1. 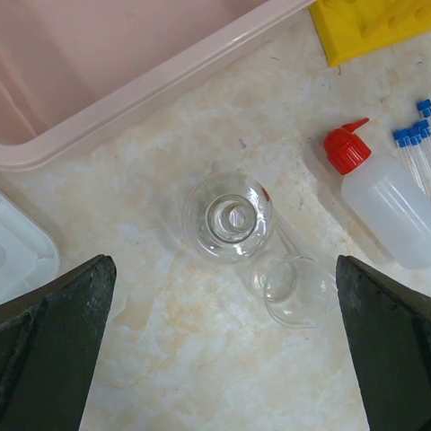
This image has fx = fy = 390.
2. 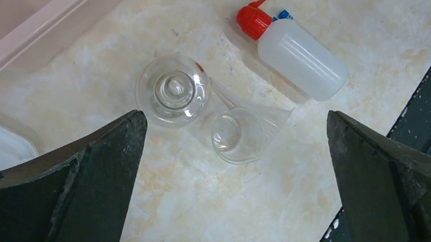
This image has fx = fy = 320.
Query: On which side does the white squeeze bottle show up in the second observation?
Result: right
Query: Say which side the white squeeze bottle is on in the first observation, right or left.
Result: right
